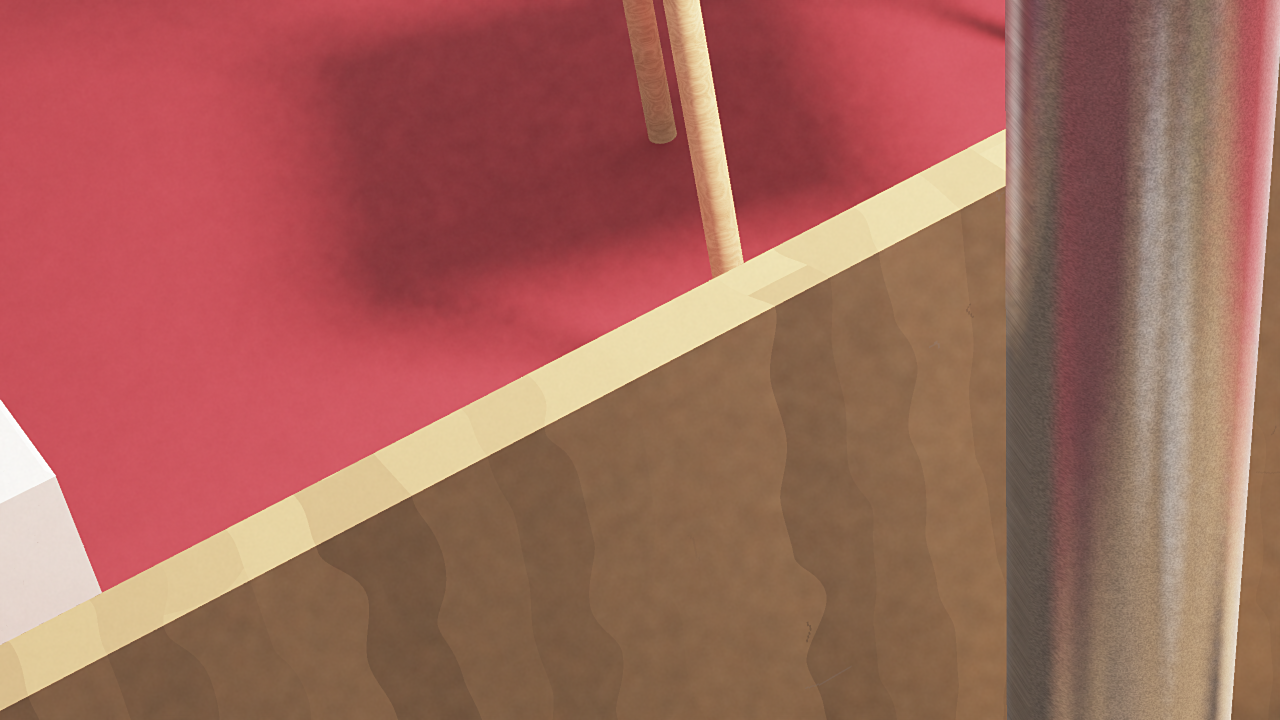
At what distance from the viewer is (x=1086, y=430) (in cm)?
50.9

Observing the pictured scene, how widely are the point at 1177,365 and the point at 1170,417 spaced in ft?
0.041

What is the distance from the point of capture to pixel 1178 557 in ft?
1.730

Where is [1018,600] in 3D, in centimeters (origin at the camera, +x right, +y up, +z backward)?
(7.9, -5.0, -55.6)

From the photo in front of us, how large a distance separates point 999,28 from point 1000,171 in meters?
2.016

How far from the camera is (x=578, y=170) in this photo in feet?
8.500

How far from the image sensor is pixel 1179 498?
518mm

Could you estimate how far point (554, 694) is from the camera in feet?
2.247

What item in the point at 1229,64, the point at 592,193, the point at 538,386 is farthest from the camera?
the point at 592,193

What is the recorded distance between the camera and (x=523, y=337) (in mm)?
2401

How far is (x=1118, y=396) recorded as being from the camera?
0.501 metres

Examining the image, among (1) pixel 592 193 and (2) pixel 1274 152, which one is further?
(1) pixel 592 193

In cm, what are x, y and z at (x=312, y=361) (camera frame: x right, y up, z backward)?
(-29.7, -0.1, -242.3)

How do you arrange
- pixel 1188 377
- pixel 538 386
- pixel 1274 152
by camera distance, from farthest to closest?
pixel 1274 152 → pixel 538 386 → pixel 1188 377

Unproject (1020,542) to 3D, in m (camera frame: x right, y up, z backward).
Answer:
(0.078, -0.037, -0.545)

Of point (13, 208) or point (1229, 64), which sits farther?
point (13, 208)

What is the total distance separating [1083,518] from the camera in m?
0.524

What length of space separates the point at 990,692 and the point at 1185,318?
0.313 meters

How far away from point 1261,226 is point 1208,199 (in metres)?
0.023

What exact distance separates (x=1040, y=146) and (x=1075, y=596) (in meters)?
0.106

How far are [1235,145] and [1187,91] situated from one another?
0.018 meters

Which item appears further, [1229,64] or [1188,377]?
[1188,377]

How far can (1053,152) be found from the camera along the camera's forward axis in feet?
1.558
